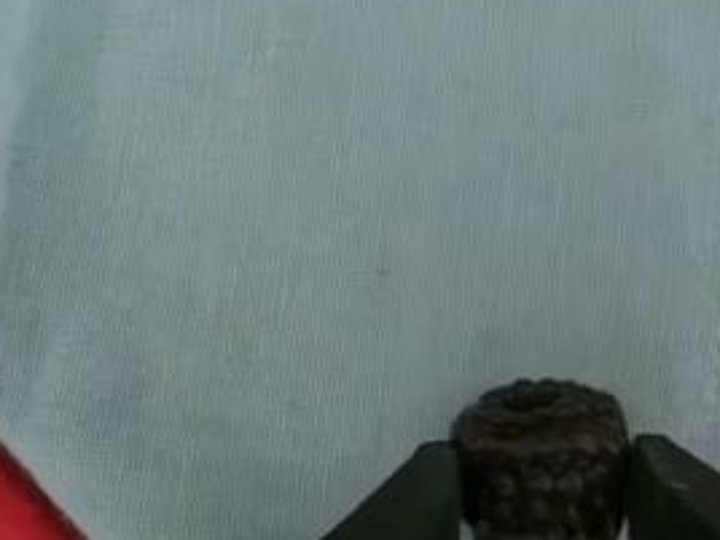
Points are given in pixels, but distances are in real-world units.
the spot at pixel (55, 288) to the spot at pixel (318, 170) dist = 0.037m
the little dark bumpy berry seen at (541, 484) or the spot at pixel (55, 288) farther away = The spot at pixel (55, 288)
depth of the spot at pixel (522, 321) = 0.113m
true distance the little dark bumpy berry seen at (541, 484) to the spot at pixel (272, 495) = 0.035m
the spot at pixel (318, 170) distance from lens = 0.116m
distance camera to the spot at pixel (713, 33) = 0.116m
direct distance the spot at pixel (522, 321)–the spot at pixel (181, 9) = 0.061m
